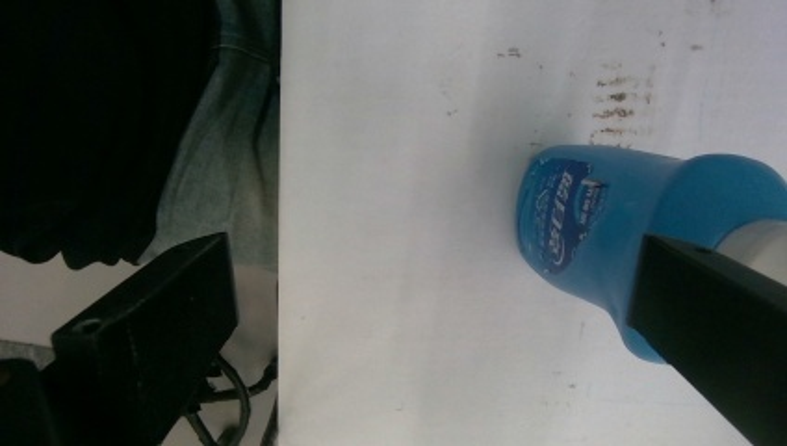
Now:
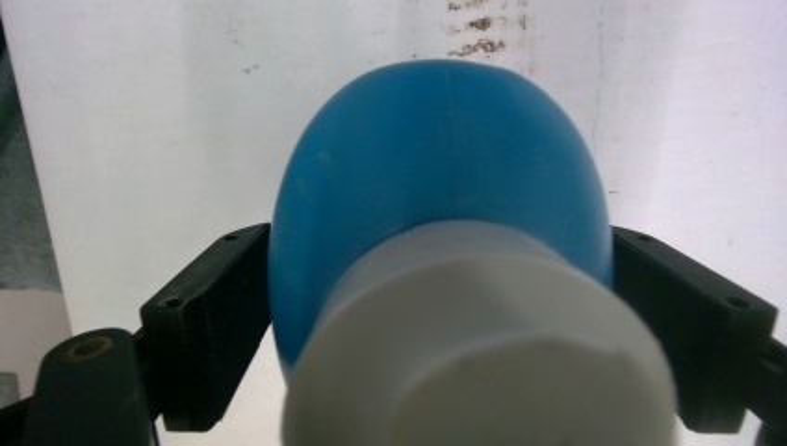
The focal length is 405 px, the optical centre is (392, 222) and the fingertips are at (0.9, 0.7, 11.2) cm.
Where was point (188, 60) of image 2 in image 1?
[408, 102]
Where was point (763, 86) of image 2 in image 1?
out of view
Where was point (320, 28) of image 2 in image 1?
[505, 90]
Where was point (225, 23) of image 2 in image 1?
[439, 79]
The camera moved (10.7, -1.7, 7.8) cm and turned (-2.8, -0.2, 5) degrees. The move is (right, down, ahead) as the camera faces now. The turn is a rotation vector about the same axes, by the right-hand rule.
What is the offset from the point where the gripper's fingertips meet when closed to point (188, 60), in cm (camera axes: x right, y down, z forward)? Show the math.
Same point in image 1: (408, 102)
Lens distortion: small
Corrected for the turn = (408, 102) rotated by (2.8, 0.2, -5) degrees = (398, 79)
Shift in x = 398 − 188 = 210 px
Pixels from centre = 398 − 392 = 6 px
Depth = (focal length × move right − pixels from centre × move ahead) ÷ shift = (405 × 10.7 − 6 × 7.8) ÷ 210 = (4333.5 − 46.8) ÷ 210 = 4286.7 ÷ 210 = 20.4 cm
Right of the camera = (x − centre x) × depth ÷ focal length = (188 − 392) × 20.4 ÷ 405 = -10.3 cm
Down from the camera = (y − centre y) × depth ÷ focal length = (60 − 222) × 20.4 ÷ 405 = -8.2 cm
From the fingertips = (right, down, depth) − fingertips = (-10.3, -8.2, 20.4) − (0.9, 0.7, 11.2) = (-11.2, -8.9, 9.2) cm
Between the fingers? no
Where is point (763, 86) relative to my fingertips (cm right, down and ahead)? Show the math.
Same point in image 1: out of view, so can't triangulate
Depth by eye ≈ 20.4 cm
Right of the camera ≈ 18.9 cm
Down from the camera ≈ -6.9 cm
From the fingertips = (right, down, depth) − fingertips = (18.9, -6.9, 20.4) − (0.9, 0.7, 11.2) = (18.0, -7.6, 9.2) cm
Between the fingers? no
